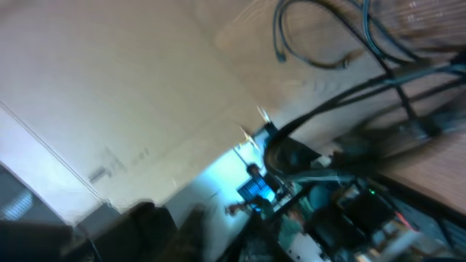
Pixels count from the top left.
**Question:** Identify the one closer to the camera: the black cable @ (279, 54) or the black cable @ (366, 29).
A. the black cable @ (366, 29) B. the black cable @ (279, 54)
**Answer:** A. the black cable @ (366, 29)

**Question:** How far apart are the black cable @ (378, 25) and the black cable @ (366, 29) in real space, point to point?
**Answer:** 1.5 cm

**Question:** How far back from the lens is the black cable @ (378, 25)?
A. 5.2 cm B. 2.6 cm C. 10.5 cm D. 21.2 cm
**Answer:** D. 21.2 cm

